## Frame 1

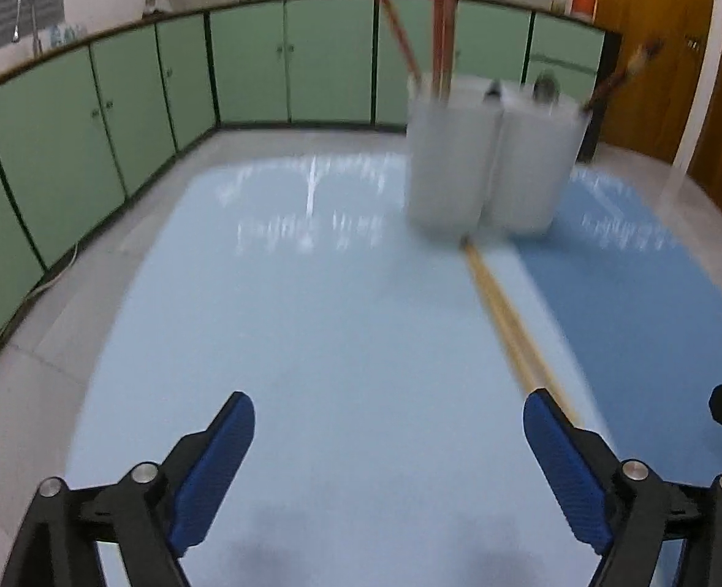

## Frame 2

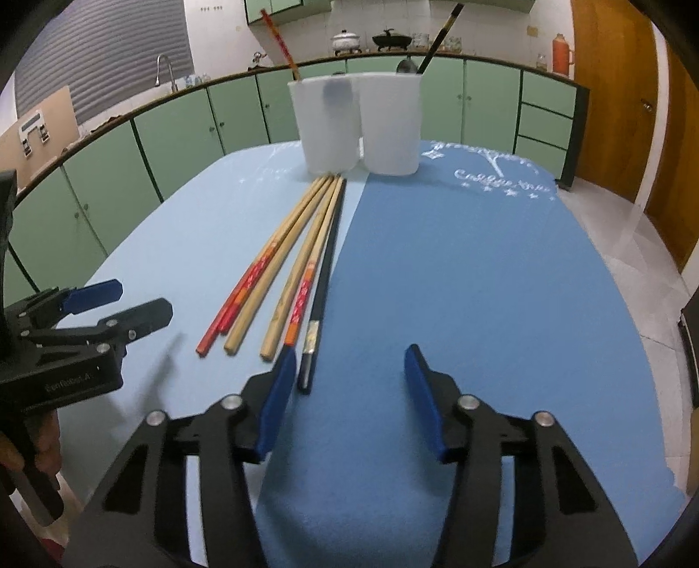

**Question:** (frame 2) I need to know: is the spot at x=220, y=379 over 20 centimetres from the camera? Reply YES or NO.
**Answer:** NO.

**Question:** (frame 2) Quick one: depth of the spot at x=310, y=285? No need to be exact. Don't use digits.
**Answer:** Eighteen centimetres.

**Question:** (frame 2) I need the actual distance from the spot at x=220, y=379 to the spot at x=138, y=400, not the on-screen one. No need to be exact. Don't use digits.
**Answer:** Seven centimetres.

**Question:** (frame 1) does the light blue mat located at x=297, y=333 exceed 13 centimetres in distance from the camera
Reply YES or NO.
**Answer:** YES.

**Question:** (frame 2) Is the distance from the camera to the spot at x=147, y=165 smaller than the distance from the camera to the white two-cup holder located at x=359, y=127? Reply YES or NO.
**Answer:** NO.

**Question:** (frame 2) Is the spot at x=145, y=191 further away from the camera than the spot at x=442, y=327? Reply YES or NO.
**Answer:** YES.

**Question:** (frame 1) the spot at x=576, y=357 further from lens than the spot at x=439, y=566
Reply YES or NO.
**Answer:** YES.

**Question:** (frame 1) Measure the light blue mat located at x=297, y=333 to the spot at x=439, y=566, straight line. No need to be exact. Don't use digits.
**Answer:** Sixteen centimetres.

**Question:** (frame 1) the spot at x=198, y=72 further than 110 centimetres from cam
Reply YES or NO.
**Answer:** YES.

